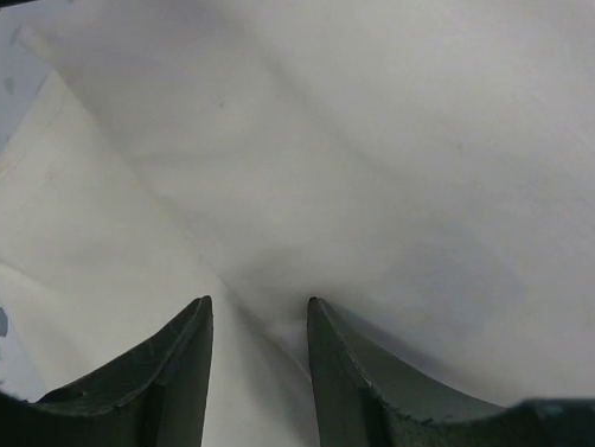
> By how much should the gripper move forward to bring its tips level with the cloth @ 391,140? Use centimeters. Round it. Spell it out.
Four centimetres
> In this wrist-cam shot, is the cloth @ 391,140 on the left or the right side of the fingers?
Right
